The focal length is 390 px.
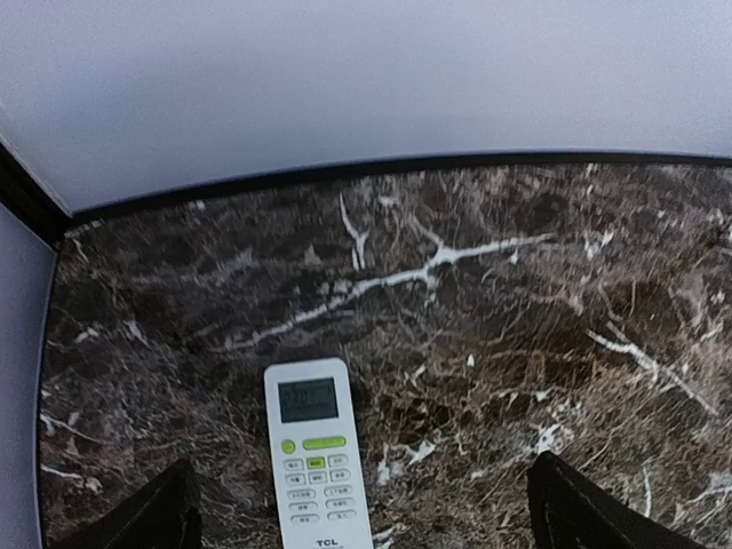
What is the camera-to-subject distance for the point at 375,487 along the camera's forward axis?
0.230 m

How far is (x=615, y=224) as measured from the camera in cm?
31.7

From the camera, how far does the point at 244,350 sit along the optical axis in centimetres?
27.1

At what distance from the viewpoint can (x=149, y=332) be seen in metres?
0.276

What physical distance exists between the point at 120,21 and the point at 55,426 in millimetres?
311

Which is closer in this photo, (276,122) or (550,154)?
(276,122)

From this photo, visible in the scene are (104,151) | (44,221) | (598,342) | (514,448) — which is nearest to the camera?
(514,448)

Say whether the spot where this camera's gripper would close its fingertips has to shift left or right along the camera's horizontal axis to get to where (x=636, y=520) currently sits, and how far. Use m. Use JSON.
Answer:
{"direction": "right", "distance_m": 0.052}

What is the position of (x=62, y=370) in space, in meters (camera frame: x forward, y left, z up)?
(0.260, 0.248, -0.079)

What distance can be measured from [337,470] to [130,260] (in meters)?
0.243

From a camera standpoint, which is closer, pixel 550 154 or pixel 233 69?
pixel 233 69

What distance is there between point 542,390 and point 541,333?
4.4 cm

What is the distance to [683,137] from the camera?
358 mm

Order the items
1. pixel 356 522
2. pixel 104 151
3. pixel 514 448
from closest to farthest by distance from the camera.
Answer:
1. pixel 356 522
2. pixel 514 448
3. pixel 104 151

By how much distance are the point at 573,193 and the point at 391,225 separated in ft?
0.604

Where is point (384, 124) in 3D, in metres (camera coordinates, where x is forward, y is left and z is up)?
(0.325, -0.025, 0.133)

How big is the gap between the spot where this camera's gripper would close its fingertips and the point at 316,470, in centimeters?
14.7

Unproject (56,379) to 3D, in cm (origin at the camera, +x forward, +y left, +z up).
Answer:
(25.6, 25.3, -8.7)

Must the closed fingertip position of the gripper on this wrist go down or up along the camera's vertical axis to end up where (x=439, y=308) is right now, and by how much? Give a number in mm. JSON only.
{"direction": "up", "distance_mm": 30}

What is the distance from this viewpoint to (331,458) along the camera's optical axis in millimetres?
225

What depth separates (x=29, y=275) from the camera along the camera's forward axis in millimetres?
303

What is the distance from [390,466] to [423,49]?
0.297 m

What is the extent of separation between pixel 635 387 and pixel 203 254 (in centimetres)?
36.9

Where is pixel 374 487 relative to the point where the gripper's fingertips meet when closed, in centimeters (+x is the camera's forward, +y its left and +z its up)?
(13.8, -0.9, -8.4)

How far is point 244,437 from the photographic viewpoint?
0.801 ft

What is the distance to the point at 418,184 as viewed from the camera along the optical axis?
33.3 centimetres

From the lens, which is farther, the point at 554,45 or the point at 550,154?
the point at 550,154
